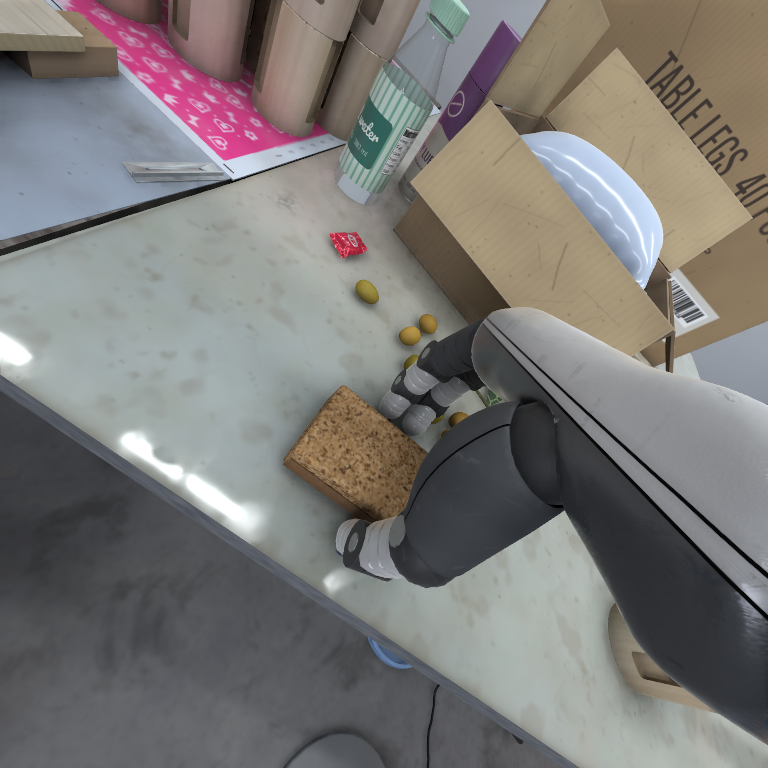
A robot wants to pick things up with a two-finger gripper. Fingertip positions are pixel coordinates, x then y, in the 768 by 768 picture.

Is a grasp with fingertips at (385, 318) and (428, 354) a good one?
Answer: Yes

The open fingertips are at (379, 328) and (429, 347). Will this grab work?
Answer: Yes

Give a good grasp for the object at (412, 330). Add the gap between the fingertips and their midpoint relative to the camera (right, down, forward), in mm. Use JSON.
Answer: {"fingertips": [[379, 319], [430, 358]], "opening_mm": 65, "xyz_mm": [21, -44, 323]}

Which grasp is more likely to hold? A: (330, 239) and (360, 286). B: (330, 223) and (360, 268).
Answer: B

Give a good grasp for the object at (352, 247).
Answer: [[333, 224], [360, 270]]

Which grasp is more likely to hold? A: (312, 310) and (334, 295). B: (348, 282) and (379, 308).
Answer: B

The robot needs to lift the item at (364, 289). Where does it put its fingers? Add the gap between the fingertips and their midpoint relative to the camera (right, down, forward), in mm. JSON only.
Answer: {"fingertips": [[350, 280], [376, 311]], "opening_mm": 39, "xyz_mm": [-20, -85, 317]}

